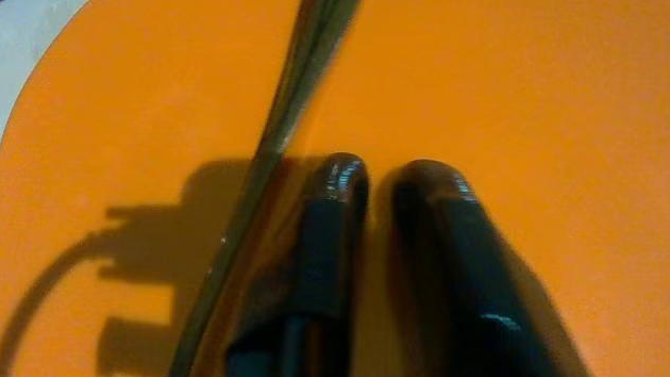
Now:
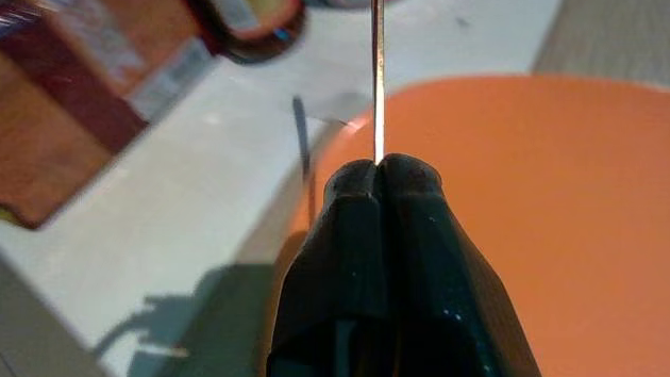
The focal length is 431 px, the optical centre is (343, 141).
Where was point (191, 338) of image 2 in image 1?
out of view
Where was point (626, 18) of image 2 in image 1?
out of view
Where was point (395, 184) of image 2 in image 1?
on the gripper
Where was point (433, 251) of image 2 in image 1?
on the gripper
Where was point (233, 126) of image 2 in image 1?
out of view
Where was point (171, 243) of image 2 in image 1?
out of view
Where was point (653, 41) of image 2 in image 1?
out of view
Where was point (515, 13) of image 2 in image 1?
out of view
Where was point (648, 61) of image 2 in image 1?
out of view
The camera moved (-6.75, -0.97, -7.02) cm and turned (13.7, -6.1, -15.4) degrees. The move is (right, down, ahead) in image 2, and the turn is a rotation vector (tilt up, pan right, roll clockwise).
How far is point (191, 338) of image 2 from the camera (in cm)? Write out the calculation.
In image 1: out of view, so can't triangulate
Estimated depth ≈ 19.5 cm
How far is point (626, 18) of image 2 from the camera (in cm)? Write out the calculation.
In image 1: out of view, so can't triangulate
Estimated depth ≈ 23.1 cm
